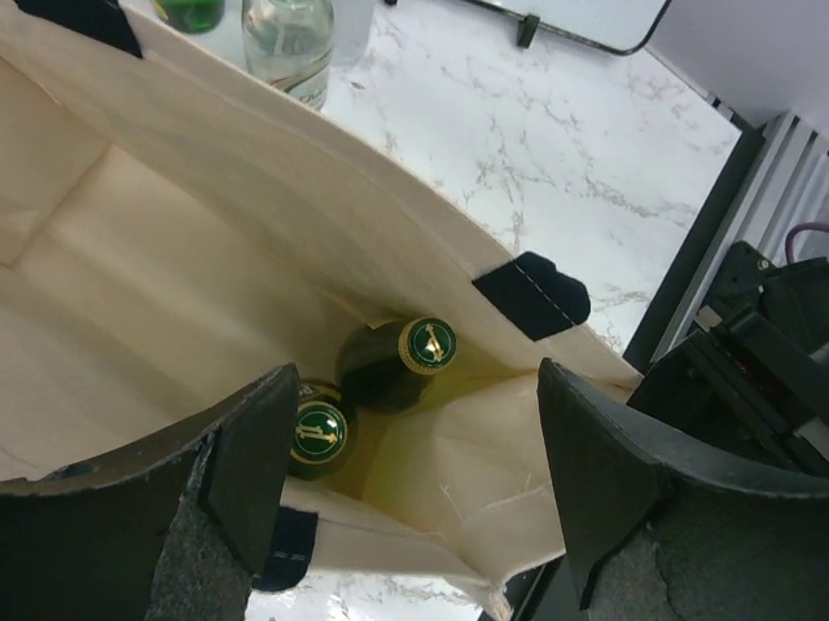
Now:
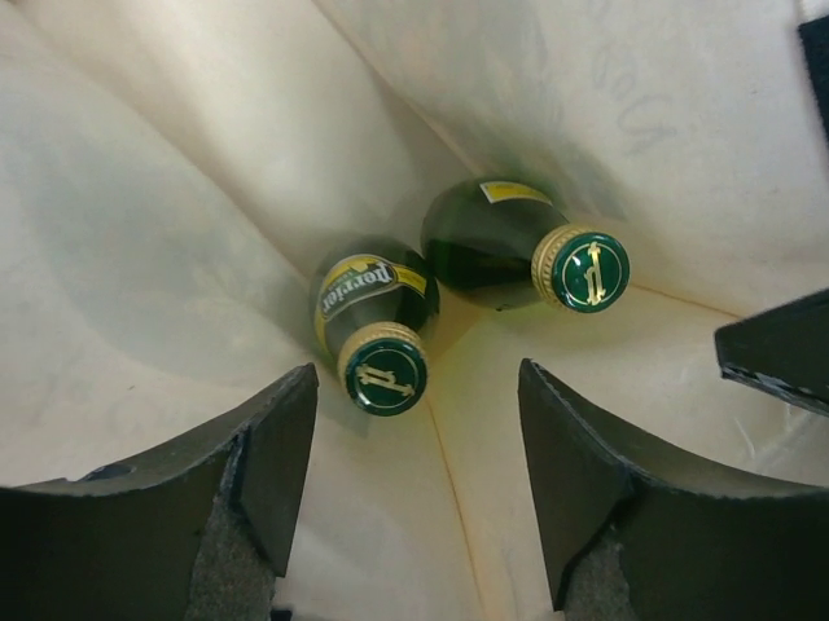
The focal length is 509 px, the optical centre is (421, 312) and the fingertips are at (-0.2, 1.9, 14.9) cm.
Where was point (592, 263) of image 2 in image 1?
[430, 335]
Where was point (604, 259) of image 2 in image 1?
[437, 332]
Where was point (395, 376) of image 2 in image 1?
[322, 429]
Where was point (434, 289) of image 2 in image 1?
[350, 404]
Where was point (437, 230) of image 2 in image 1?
[344, 363]
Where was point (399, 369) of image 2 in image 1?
[324, 424]
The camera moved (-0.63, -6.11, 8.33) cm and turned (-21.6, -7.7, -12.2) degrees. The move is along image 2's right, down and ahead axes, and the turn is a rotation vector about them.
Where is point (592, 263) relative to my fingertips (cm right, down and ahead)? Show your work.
In image 1: (430, 335)
Lens distortion: small
With the camera's turn undone = (430, 335) rotated by (21.6, 7.7, 12.2) degrees = (518, 146)
Parallax in y = 146 − 263 = -117 px
Pixels from centre = 146 − 312 = -166 px
Depth = (focal length × move down − pixels from centre × move ahead) ÷ parallax = (509 × (-6.11) − (-166) × 8.33) ÷ (-117) = (-3109.99 − (-1382.78)) ÷ (-117) = -1727.21 ÷ (-117) = 14.8 cm
Right of the camera = (x − centre x) × depth ÷ focal length = (592 − 421) × 14.8 ÷ 509 = 5.0 cm
Down from the camera = (y − centre y) × depth ÷ focal length = (263 − 312) × 14.8 ÷ 509 = -1.4 cm
From the fingertips = (right, down, depth) − fingertips = (5.0, -1.4, 14.8) − (-0.2, 1.9, 14.9) = (5.2, -3.3, -0.1) cm
Between the fingers? no
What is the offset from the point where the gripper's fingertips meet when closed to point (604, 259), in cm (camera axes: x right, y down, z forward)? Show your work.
In image 1: (437, 332)
Lens distortion: small
With the camera's turn undone = (437, 332) rotated by (21.6, 7.7, 12.2) degrees = (526, 144)
Parallax in y = 144 − 259 = -115 px
Pixels from centre = 144 − 312 = -168 px
Depth = (focal length × move down − pixels from centre × move ahead) ÷ parallax = (509 × (-6.11) − (-168) × 8.33) ÷ (-115) = (-3109.99 − (-1399.44)) ÷ (-115) = -1710.55 ÷ (-115) = 14.9 cm
Right of the camera = (x − centre x) × depth ÷ focal length = (604 − 421) × 14.9 ÷ 509 = 5.4 cm
Down from the camera = (y − centre y) × depth ÷ focal length = (259 − 312) × 14.9 ÷ 509 = -1.6 cm
From the fingertips = (right, down, depth) − fingertips = (5.4, -1.6, 14.9) − (-0.2, 1.9, 14.9) = (5.6, -3.5, 0.0) cm
Between the fingers? no
